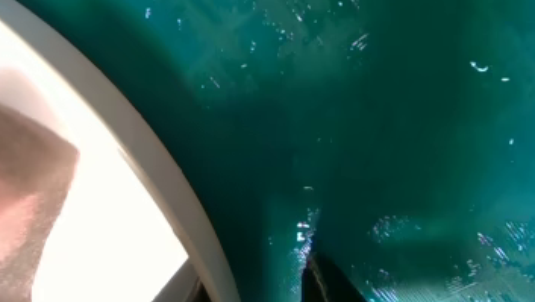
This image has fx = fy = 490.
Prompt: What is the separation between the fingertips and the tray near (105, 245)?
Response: around 0.03 metres

